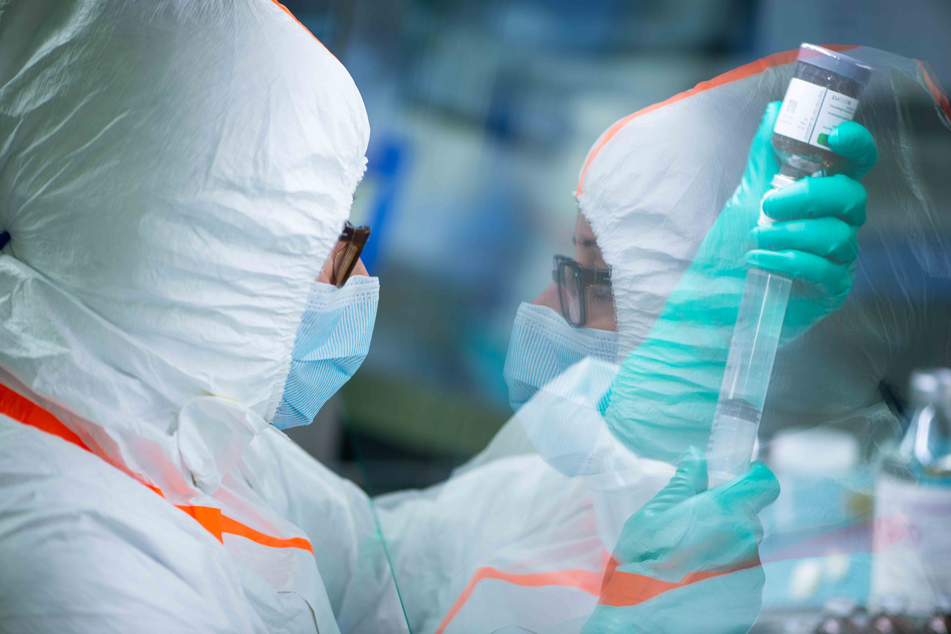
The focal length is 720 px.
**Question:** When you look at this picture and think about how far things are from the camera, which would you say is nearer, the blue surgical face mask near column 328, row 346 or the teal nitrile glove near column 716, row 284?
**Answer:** teal nitrile glove

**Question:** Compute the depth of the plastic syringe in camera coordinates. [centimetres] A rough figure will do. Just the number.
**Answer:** 39

